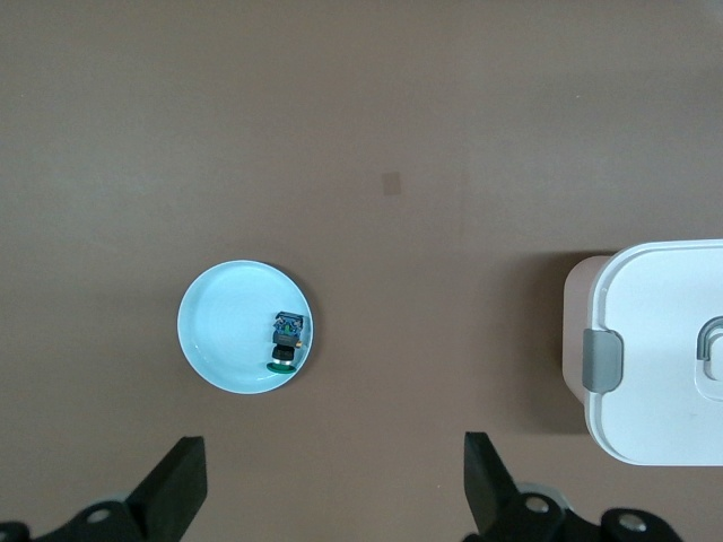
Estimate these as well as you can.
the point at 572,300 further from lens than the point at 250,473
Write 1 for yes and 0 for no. 0
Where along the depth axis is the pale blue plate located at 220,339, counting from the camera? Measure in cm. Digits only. 61
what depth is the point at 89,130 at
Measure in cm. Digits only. 59
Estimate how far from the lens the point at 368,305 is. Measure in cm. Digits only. 60
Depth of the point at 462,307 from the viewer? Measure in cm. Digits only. 60
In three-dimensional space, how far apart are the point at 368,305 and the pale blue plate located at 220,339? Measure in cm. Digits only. 21
